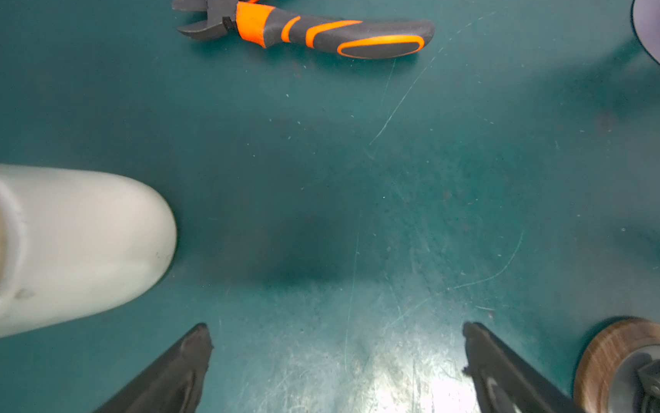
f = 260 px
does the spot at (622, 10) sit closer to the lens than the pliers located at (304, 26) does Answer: No.
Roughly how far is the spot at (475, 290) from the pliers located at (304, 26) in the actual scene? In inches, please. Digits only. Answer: 7.1
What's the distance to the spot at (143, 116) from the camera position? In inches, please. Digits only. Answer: 6.2
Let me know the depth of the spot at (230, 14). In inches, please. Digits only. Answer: 5.9
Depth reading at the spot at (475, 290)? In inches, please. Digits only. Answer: 6.3
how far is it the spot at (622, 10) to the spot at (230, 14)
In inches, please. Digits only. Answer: 11.1
